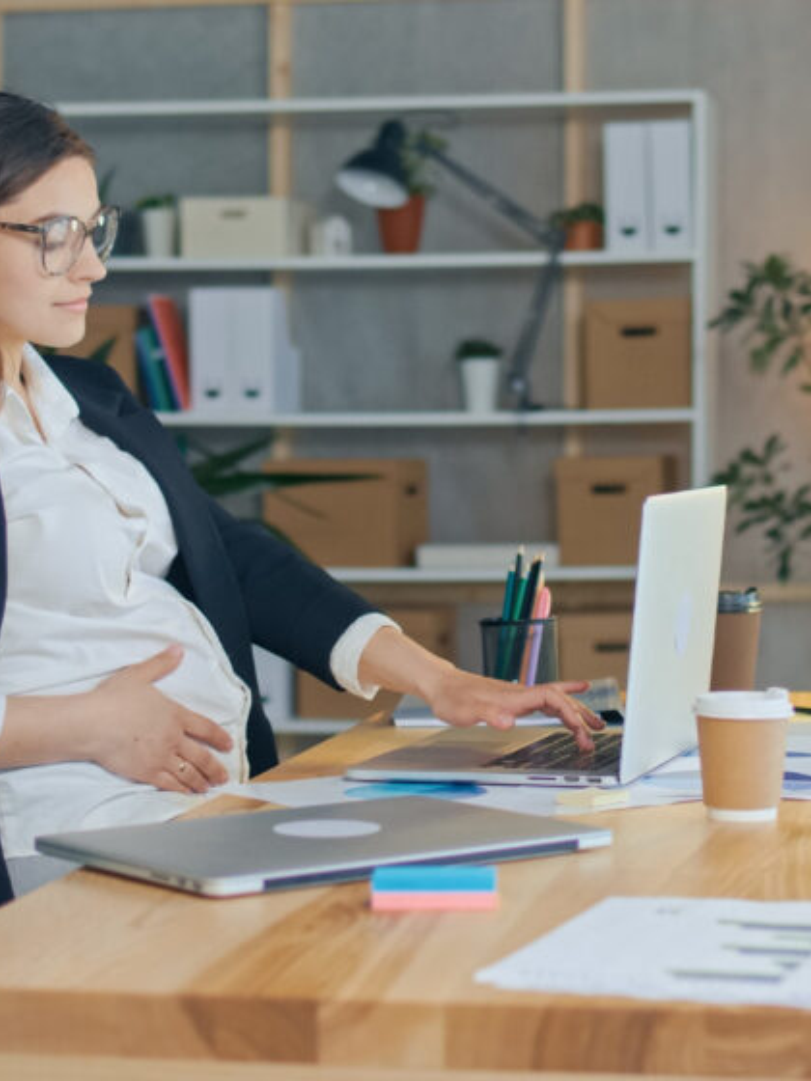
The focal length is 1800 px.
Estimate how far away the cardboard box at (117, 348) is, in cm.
436.7
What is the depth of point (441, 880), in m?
1.041
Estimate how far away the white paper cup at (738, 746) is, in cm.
131.6
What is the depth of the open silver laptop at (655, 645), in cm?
150.5
